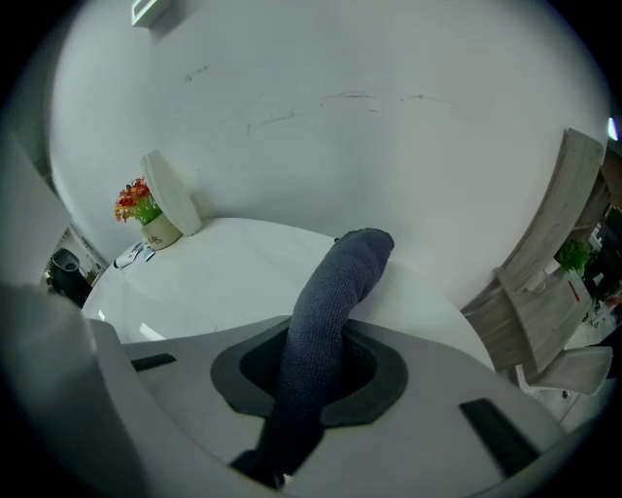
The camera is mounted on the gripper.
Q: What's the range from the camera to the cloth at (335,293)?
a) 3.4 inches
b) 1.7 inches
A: a) 3.4 inches
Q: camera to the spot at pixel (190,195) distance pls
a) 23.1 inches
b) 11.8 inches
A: b) 11.8 inches
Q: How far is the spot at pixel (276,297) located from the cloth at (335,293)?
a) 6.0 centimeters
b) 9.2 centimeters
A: b) 9.2 centimeters
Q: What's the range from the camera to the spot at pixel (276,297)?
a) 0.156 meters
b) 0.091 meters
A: a) 0.156 meters
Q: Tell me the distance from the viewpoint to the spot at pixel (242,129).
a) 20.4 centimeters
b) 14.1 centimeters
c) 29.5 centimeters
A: a) 20.4 centimeters
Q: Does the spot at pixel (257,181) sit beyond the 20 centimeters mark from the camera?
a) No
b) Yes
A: b) Yes
